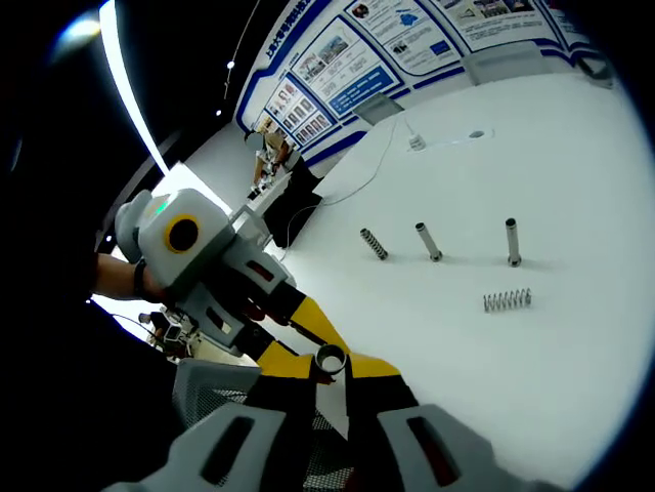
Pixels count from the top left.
Query: 2.2 inches: is the spot at pixel 479,404 farther than that from the camera? (yes/no)
Result: yes
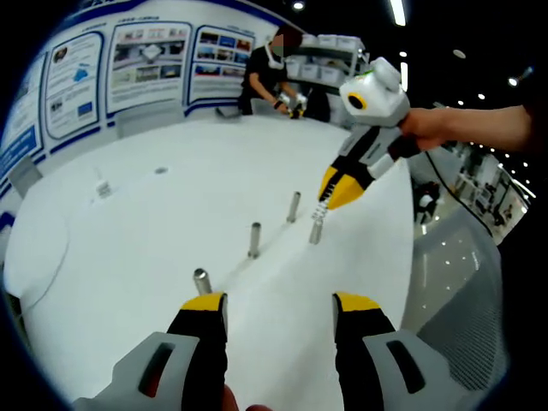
Query: 4.6 inches: is the spot at pixel 295,271 farther than that from the camera? (yes/no)
Result: yes
